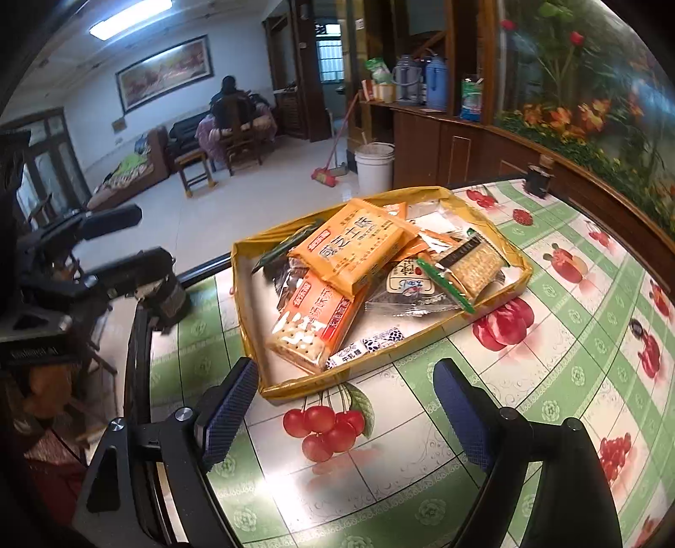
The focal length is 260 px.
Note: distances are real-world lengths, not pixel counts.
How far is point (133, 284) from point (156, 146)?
456.5 cm

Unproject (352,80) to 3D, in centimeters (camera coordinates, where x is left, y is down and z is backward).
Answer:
(-6.7, -174.0, -163.2)

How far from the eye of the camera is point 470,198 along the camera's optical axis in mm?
391

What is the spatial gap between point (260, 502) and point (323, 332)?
0.489 ft

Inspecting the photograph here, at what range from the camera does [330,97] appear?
332.4cm

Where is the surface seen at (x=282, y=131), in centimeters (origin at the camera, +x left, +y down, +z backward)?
(104.9, -267.3, -370.2)

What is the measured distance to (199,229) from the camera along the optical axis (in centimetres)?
187.6

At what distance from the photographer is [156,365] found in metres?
0.218

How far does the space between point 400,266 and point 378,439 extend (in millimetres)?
147

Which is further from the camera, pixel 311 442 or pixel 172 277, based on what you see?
pixel 172 277

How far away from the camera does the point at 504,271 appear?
10.41 inches

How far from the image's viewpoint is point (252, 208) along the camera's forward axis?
1.995m

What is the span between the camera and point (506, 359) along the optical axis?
200 mm

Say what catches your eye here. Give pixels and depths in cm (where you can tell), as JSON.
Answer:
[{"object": "clear-wrapped cracker pack", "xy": [468, 266]}, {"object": "orange cracker pack", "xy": [314, 321], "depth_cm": 21.3}, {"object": "yellow cracker pack", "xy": [350, 249], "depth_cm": 22.1}, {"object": "table", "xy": [549, 371], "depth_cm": 18.2}, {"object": "yellow tray", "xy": [513, 251], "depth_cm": 24.9}, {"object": "small dark jar", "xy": [538, 179], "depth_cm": 39.4}]

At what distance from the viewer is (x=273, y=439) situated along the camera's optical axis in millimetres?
173

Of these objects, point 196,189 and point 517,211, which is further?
point 196,189

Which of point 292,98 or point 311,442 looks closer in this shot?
point 311,442

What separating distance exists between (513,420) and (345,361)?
14.1cm
